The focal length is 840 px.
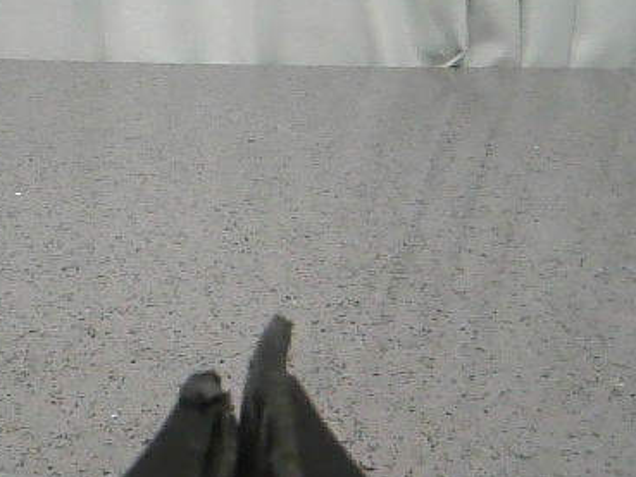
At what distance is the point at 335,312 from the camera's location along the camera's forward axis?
0.443 m

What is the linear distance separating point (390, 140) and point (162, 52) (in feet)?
0.843

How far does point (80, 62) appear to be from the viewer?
0.771 metres

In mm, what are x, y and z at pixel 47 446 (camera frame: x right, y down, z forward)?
(-110, 85, 337)

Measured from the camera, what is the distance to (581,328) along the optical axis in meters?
0.450

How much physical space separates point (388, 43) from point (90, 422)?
0.564 meters

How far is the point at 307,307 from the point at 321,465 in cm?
35.3

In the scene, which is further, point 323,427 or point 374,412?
point 374,412

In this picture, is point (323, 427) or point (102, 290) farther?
point (102, 290)

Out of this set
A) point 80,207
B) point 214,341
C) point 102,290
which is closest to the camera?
point 214,341

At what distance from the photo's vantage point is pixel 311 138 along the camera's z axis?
2.145 feet

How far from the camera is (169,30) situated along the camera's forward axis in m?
0.779

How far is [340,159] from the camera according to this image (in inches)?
24.46

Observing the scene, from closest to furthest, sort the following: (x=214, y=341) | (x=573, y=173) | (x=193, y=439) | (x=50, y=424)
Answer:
1. (x=193, y=439)
2. (x=50, y=424)
3. (x=214, y=341)
4. (x=573, y=173)

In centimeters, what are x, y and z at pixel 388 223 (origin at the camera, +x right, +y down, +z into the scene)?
(4.4, -1.0, 53.6)

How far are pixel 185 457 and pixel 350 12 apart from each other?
747mm

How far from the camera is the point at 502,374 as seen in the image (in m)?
0.408

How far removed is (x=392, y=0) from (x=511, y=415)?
20.33 inches

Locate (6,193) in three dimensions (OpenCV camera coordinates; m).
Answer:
(-0.200, -0.029, 0.529)

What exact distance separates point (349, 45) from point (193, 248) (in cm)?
39.3

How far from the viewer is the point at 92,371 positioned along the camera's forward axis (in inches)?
15.05

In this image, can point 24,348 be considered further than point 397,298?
No

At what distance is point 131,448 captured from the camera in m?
0.341
